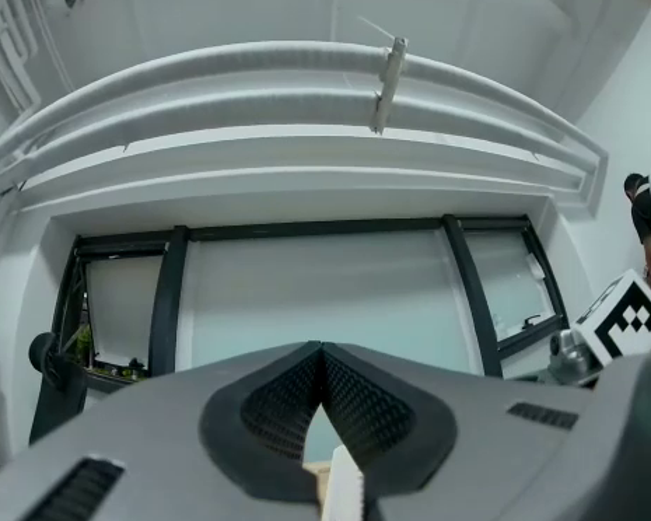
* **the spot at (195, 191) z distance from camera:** 870 millimetres.
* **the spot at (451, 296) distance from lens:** 1170 millimetres.
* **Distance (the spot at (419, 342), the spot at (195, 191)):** 1375 millimetres.
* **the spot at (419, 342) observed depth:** 1058 millimetres.
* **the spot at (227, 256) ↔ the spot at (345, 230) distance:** 701 millimetres.
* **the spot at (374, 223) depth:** 1250 millimetres.
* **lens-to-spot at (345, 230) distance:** 1219 millimetres.
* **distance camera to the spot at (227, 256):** 1143 millimetres.
